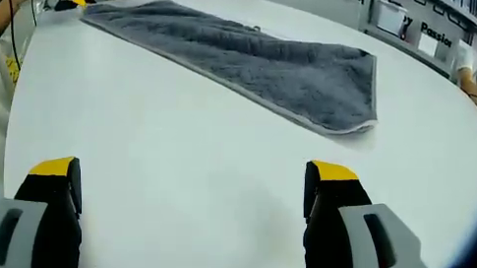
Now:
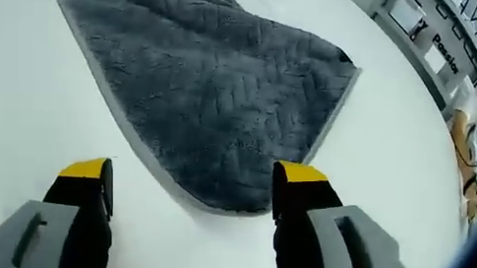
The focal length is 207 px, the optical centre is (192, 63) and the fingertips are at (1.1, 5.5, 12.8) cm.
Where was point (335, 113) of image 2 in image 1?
[374, 83]
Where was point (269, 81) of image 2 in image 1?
[331, 77]
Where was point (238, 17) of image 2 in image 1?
[299, 45]
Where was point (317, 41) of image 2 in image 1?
[346, 48]
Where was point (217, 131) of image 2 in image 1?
[327, 101]
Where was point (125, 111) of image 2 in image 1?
[276, 103]
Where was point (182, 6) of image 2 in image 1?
[264, 44]
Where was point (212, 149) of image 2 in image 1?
[331, 109]
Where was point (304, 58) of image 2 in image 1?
[342, 60]
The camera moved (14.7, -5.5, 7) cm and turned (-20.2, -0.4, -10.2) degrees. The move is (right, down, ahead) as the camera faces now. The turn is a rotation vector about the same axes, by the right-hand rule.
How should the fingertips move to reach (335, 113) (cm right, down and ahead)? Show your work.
In image 1: (374, 83)
Lens distortion: too large to triangulate
Depth ≈ 17.7 cm
Right of the camera ≈ 15.2 cm
Down from the camera ≈ 5.3 cm
From the fingertips = (right, down, depth) - fingertips = (15.2, 5.3, 17.7) - (1.1, 5.5, 12.8) = (14.1, -0.2, 4.9) cm
Would closing now pinch that exact spot? no
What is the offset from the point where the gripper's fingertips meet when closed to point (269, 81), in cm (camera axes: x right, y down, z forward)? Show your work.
In image 1: (331, 77)
Lens distortion: too large to triangulate
Depth ≈ 20.5 cm
Right of the camera ≈ 8.1 cm
Down from the camera ≈ 1.8 cm
From the fingertips = (right, down, depth) - fingertips = (8.1, 1.8, 20.5) - (1.1, 5.5, 12.8) = (7.0, -3.7, 7.7) cm
Would closing now pinch that exact spot? no
